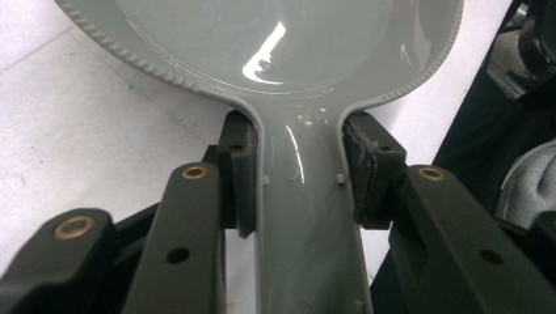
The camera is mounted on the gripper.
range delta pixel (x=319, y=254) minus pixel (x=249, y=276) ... -4.7 cm
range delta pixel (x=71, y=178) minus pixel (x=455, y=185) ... 4.9 cm
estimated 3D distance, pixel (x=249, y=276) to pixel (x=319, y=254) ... 5.9 cm
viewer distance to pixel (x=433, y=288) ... 6.0 cm
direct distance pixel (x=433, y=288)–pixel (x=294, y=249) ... 3.7 cm
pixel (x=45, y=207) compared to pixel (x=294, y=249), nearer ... Pixel (x=294, y=249)
